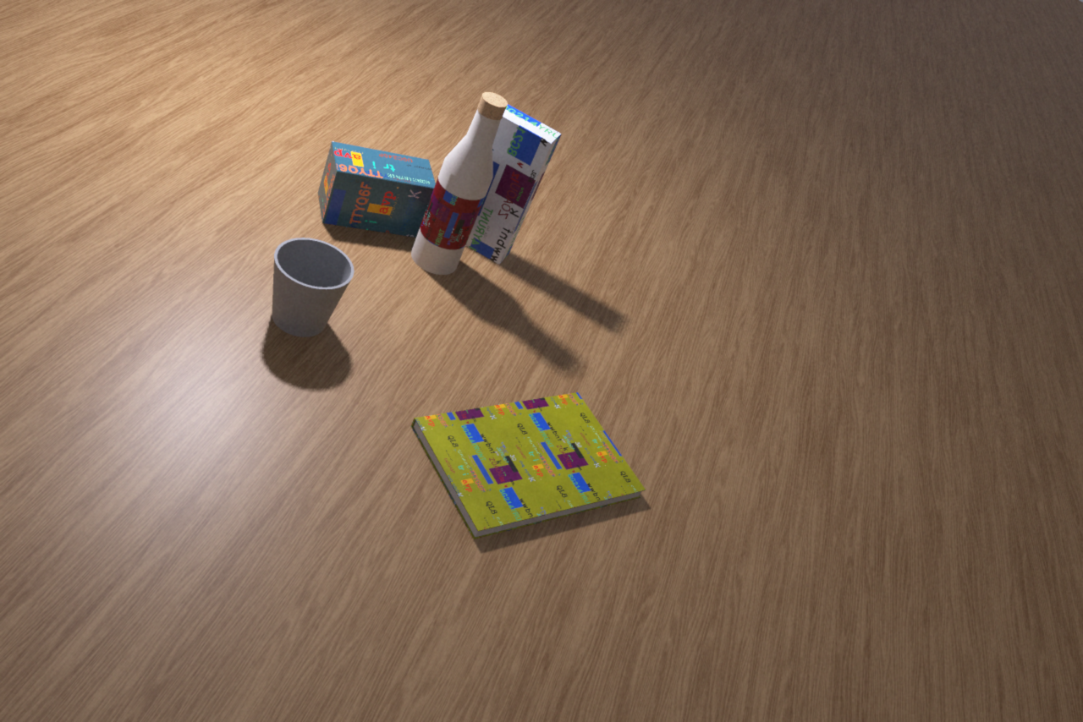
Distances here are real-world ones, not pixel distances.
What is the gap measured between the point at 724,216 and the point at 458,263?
578 mm

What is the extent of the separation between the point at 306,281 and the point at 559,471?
1.126 ft

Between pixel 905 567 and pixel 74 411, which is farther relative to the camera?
pixel 905 567

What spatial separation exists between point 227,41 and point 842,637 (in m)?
1.156

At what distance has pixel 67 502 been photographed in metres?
0.796

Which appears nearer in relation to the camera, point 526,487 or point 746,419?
point 526,487

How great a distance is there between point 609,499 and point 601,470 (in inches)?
1.41

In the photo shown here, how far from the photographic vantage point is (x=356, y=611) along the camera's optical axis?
821 mm

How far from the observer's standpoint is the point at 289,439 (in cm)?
93.0

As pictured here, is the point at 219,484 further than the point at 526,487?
No

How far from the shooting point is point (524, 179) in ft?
3.912

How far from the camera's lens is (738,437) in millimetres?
1190

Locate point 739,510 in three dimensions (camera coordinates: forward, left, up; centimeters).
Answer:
(109.4, -22.2, -16.7)

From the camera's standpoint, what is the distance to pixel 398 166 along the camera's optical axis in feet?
3.944

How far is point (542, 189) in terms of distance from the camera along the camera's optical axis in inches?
57.24

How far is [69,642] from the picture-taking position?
71.5 centimetres

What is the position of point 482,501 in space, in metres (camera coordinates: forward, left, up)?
(0.944, 0.057, -0.136)
